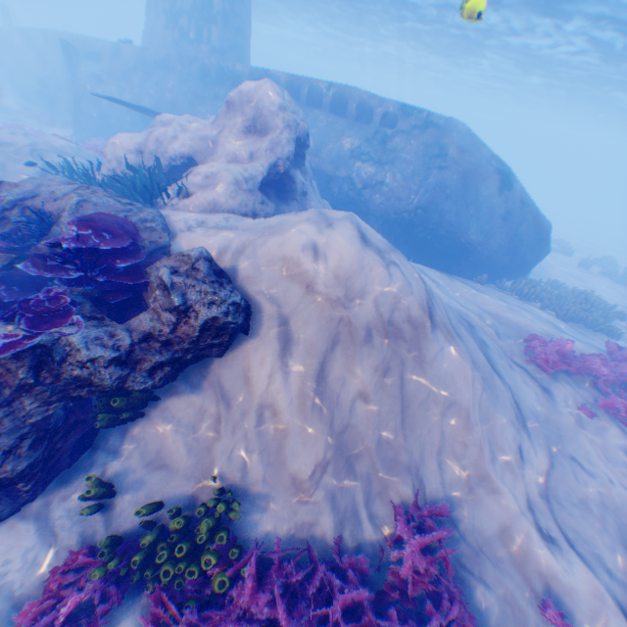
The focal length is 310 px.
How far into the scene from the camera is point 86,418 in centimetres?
519

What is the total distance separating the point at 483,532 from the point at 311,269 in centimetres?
557

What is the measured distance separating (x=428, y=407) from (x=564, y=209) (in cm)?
6976

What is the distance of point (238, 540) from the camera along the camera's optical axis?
4.69 m

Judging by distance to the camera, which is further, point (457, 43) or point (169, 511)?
point (457, 43)

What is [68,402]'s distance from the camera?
439 cm

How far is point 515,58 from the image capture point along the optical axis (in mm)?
27438

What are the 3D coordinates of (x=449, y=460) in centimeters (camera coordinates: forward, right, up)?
(561, 243, -264)

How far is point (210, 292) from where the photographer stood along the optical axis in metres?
4.71

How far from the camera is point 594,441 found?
762 centimetres

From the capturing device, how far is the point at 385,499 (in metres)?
5.31

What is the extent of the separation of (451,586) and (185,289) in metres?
5.95

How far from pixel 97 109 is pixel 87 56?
21.6ft

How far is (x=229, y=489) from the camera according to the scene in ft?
16.0

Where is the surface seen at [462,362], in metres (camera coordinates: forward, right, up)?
(6.02, 2.87, -0.95)

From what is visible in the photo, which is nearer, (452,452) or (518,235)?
(452,452)

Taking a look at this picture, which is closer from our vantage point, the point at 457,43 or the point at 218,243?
the point at 218,243

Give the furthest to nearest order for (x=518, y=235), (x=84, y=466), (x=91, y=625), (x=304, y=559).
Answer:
1. (x=518, y=235)
2. (x=84, y=466)
3. (x=304, y=559)
4. (x=91, y=625)

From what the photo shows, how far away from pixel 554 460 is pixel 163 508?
25.5ft

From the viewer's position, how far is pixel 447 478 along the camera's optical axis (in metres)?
5.56

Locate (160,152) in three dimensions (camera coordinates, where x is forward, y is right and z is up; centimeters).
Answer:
(1042, -510, 536)

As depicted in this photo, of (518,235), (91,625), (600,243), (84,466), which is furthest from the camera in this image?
(600,243)

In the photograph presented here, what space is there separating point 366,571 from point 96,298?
6092mm
